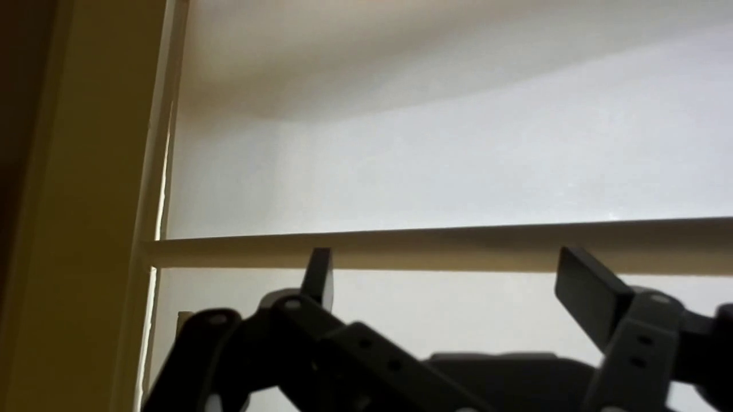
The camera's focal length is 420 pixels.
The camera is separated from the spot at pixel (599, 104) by 19.7 centimetres.
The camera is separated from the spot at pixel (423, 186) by 23.2 centimetres.
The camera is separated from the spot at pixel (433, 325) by 21.9 centimetres.
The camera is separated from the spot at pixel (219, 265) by 29.1 centimetres.
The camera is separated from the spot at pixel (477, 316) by 20.8 centimetres.
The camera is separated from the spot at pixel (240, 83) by 31.5 centimetres.
